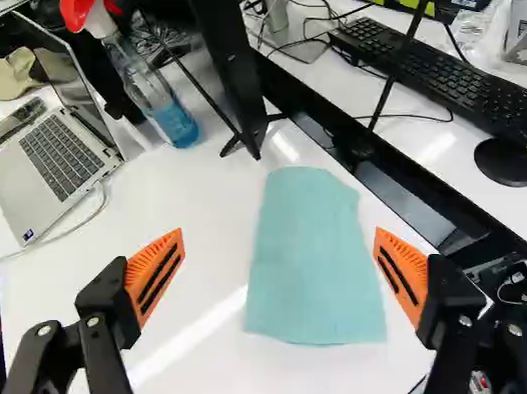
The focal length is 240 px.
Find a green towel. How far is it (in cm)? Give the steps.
Location: (312, 263)
Edge pixels: (312, 346), (331, 174)
Span in the image = √((331 − 312)² + (346 − 174)²) = 173 px
Real span ≈ 23.1 cm
Distance = focal length × real span / span in the image = 240 × 23.1 / 173 = 32.0 cm
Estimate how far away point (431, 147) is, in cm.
40.2
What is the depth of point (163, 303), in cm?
34.3
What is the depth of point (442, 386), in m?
0.079
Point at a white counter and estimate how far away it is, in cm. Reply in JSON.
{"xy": [195, 192], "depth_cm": 43.1}
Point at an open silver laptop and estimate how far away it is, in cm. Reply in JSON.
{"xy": [58, 153], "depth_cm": 51.7}
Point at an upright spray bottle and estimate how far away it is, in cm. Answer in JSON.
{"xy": [161, 102], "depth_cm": 39.9}
